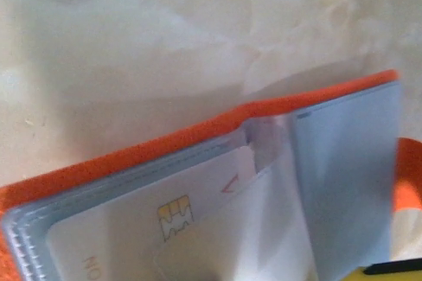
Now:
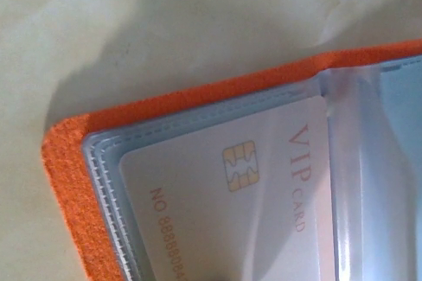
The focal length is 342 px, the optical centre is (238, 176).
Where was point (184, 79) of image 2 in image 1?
[104, 142]
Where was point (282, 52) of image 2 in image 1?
[203, 106]
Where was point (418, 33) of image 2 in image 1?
[349, 71]
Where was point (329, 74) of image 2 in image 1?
[252, 124]
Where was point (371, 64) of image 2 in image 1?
[288, 113]
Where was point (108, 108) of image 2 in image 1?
[29, 175]
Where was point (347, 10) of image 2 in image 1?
[269, 60]
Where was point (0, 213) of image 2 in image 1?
out of view
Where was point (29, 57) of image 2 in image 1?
out of view
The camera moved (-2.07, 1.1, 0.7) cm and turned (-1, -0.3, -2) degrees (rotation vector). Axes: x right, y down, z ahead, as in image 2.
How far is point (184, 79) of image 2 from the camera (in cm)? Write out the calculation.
Match in image 1: (104, 142)
Lens distortion: small
With the camera's turn undone = (104, 142) rotated by (1, 0.3, 2) degrees = (107, 131)
Disparity in x = 107 - 184 = -77 px
Pixels from centre = 107 - 238 = -131 px
Depth = (focal length * move right - pixels from centre * move ahead) / disparity = (342 * (-2.07) - (-131) * 0.7) / (-77) = (-707.94 - (-91.7)) / (-77) = -616.24 / (-77) = 8.0 cm
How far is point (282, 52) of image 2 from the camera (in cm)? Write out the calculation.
Match in image 1: (203, 106)
Lens distortion: small
With the camera's turn undone = (203, 106) rotated by (1, 0.3, 2) degrees = (207, 99)
Disparity in x = 207 - 282 = -75 px
Pixels from centre = 207 - 238 = -31 px
Depth = (focal length * move right - pixels from centre * move ahead) / disparity = (342 * (-2.07) - (-31) * 0.7) / (-75) = (-707.94 - (-21.7)) / (-75) = -686.24 / (-75) = 9.1 cm
